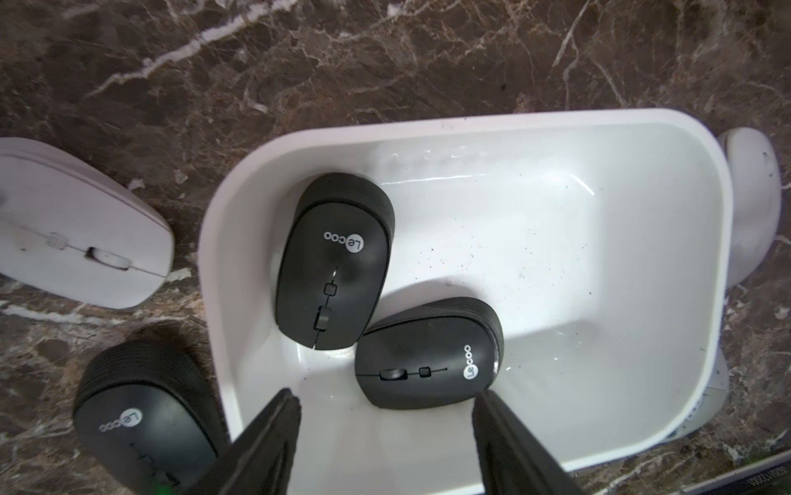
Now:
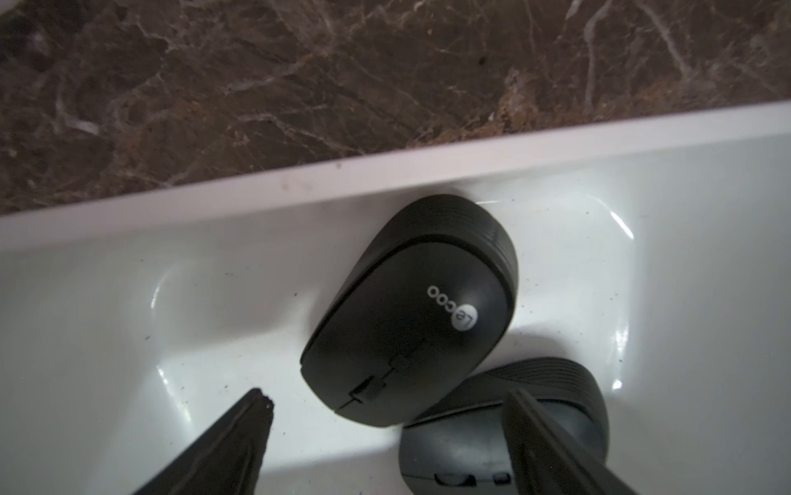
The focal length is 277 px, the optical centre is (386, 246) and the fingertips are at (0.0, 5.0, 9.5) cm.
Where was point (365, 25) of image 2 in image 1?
[436, 60]
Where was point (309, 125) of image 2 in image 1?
[397, 117]
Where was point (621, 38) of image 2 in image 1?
[584, 80]
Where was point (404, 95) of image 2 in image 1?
[456, 104]
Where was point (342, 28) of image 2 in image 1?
[422, 61]
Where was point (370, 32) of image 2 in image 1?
[438, 65]
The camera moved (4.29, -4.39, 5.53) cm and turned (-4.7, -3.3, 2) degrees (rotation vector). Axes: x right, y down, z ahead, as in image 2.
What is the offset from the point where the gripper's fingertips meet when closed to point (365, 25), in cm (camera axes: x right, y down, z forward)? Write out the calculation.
In image 1: (436, 60)
Lens distortion: small
With the camera's turn undone = (436, 60) rotated by (4.7, 3.3, -2) degrees = (449, 20)
Shift in x = 449 - 365 = 84 px
Pixels from centre = 449 - 386 = 63 px
Depth = (focal length * move right - pixels from centre * move ahead) / shift = (277 * 4.29 - 63 * 5.53) / 84 = (1188.33 - 348.39) / 84 = 839.94 / 84 = 10.0 cm
Right of the camera: about -0.8 cm
Down from the camera: about -7.5 cm
From the fingertips = (right, down, depth) - fingertips = (-0.8, -7.5, 10.0) - (0.0, 5.0, 9.5) = (-0.8, -12.5, 0.5) cm
Between the fingers? no
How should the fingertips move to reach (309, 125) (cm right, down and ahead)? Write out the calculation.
In image 1: (397, 117)
Lens distortion: small
With the camera's turn undone = (397, 117) rotated by (4.7, 3.3, -2) degrees = (409, 87)
Shift in x = 409 - 309 = 100 px
Pixels from centre = 409 - 386 = 23 px
Depth = (focal length * move right - pixels from centre * move ahead) / shift = (277 * 4.29 - 23 * 5.53) / 100 = (1188.33 - 127.19) / 100 = 1061.14 / 100 = 10.6 cm
Right of the camera: about -2.9 cm
Down from the camera: about -4.3 cm
From the fingertips = (right, down, depth) - fingertips = (-2.9, -4.3, 10.6) - (0.0, 5.0, 9.5) = (-2.9, -9.3, 1.1) cm
Between the fingers? no
